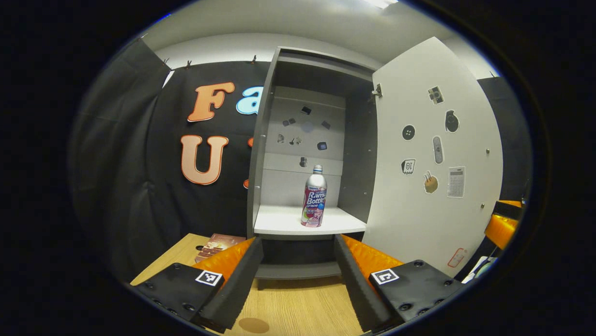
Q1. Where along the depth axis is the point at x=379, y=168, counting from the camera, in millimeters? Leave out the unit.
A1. 410

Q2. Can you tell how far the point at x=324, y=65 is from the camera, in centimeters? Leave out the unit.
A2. 39.3

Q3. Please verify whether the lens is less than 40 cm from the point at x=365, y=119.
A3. no

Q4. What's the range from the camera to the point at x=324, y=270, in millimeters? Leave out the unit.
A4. 428

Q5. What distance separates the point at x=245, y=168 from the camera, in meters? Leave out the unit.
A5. 0.773

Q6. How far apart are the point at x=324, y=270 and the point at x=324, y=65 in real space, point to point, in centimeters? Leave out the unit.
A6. 77.4

